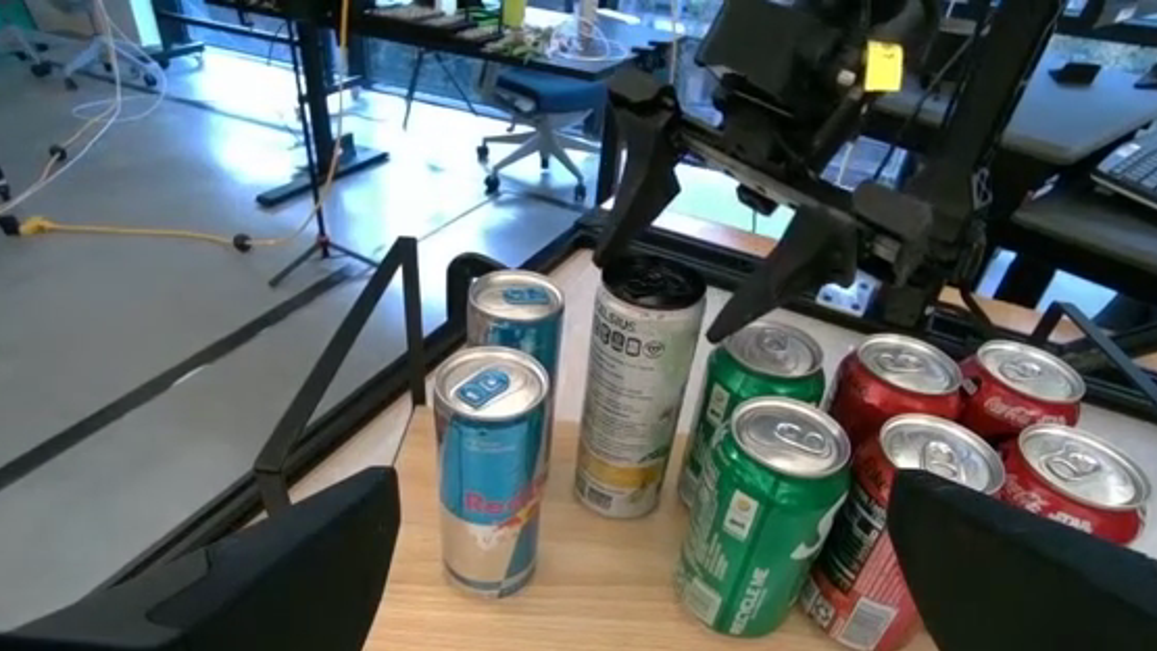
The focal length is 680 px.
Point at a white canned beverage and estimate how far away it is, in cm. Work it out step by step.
Position in the image: (651, 291)
Edge pixels: (586, 380), (683, 394)
Apparent size = √((683 - 586)² + (394 - 380)²) = 98 px
Actual size ≈ 5.3 cm
Depth = focal length · actual size / apparent size = 680 · 5.3 / 98 = 36.8 cm
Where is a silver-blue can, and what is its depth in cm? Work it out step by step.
Position in the image: (488, 393)
Edge pixels: (440, 471), (543, 471)
Apparent size = 543 - 440 = 103 px
Actual size ≈ 4.8 cm
Depth = focal length · actual size / apparent size = 680 · 4.8 / 103 = 31.7 cm
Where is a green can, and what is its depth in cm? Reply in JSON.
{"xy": [776, 468], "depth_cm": 29.1}
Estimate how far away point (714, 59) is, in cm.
29.6
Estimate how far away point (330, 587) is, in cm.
8.3
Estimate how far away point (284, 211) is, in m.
2.766
